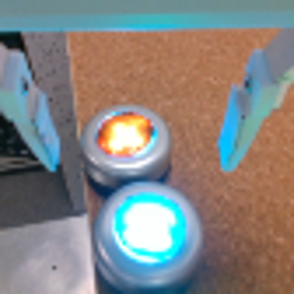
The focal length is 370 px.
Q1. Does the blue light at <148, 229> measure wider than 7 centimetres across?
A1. No.

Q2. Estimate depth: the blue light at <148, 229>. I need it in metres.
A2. I'd estimate 0.216 metres.

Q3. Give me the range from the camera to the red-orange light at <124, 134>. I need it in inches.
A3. 10.3 inches, roughly.

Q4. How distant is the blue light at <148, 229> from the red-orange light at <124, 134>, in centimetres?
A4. Estimated: 7.5 centimetres.

